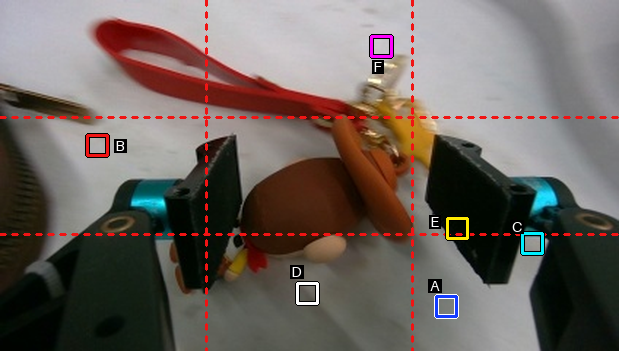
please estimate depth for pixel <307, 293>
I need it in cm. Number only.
9.7
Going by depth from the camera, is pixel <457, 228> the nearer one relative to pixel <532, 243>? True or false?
True
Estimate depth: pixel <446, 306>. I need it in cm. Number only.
9.7
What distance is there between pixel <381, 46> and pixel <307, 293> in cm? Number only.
11.0
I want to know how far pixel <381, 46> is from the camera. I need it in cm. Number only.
14.3
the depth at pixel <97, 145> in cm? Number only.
11.8
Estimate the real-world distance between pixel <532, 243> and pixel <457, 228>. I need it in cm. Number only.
4.5
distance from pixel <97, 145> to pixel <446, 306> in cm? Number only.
13.3
